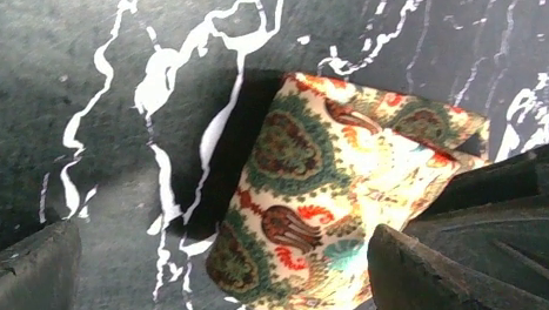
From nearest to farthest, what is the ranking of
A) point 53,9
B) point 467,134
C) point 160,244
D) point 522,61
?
point 53,9 → point 160,244 → point 467,134 → point 522,61

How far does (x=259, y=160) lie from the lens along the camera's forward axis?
0.532ft

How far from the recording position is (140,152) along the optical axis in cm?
15.8

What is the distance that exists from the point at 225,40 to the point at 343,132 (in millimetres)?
48

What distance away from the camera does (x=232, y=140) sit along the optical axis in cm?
17.8

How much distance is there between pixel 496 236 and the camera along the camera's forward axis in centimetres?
18.6

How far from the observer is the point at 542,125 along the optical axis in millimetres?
314

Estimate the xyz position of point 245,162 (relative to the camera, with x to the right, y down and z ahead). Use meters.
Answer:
(-0.011, 0.003, 0.185)

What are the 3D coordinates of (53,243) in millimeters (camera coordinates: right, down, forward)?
(-55, 22, 121)

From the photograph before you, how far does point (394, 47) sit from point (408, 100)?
0.025 meters

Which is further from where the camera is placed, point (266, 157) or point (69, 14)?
point (266, 157)

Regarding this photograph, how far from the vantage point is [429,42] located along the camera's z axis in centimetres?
22.5

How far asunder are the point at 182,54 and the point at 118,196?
0.161 ft

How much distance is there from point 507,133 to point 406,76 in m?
0.101

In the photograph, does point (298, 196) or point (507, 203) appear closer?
point (298, 196)

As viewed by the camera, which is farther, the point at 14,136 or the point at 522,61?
the point at 522,61

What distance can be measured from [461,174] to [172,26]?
0.442 ft

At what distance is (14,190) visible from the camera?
13.7 centimetres

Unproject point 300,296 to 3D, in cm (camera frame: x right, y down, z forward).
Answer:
(0.8, 4.4, 15.9)

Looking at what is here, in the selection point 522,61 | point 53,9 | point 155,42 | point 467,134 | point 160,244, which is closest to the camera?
point 53,9

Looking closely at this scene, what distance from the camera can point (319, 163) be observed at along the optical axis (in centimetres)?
15.2

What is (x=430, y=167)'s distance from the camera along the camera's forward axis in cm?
17.1

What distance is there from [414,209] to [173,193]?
83 millimetres
